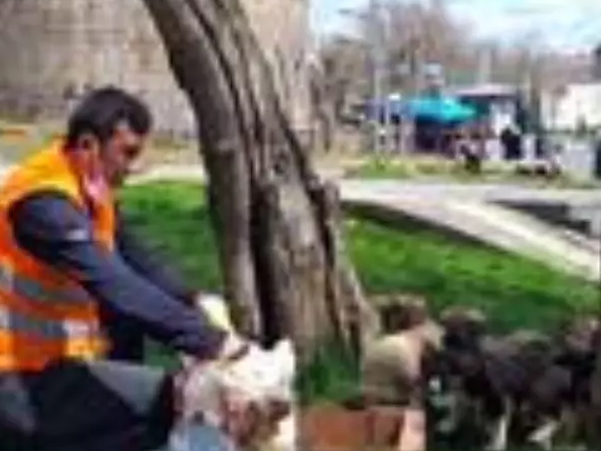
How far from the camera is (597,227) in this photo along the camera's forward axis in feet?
85.3

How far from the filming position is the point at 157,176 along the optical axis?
31773 mm

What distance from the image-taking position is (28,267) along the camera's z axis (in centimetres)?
558

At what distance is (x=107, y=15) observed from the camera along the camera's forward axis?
157 feet

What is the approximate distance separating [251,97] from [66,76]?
1601 inches

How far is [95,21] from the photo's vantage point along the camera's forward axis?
47.9 meters

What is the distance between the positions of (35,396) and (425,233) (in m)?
17.1

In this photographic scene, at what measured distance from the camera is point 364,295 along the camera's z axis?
833 cm

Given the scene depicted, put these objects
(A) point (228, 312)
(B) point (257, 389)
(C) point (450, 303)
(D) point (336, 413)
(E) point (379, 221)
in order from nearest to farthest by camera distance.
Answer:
(B) point (257, 389) → (D) point (336, 413) → (A) point (228, 312) → (C) point (450, 303) → (E) point (379, 221)

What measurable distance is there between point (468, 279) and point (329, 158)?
3609 cm

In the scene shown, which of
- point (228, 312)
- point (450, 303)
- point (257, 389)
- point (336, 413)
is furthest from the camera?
point (450, 303)

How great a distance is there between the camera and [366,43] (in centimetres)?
7839

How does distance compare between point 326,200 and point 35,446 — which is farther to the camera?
point 326,200

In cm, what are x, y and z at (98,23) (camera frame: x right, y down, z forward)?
(-527, -528, 4791)

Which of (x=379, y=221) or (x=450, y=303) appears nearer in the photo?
(x=450, y=303)

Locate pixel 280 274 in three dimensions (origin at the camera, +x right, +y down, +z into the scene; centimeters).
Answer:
(-8, 21, 779)

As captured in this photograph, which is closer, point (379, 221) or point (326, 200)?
point (326, 200)

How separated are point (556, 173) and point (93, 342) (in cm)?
3908

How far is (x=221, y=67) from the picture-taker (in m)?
7.74

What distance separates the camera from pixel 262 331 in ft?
25.8

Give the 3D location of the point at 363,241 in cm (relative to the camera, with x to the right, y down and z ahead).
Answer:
(59, 15, 1747)

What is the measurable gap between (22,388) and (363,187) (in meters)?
27.0

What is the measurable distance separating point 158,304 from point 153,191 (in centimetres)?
1760
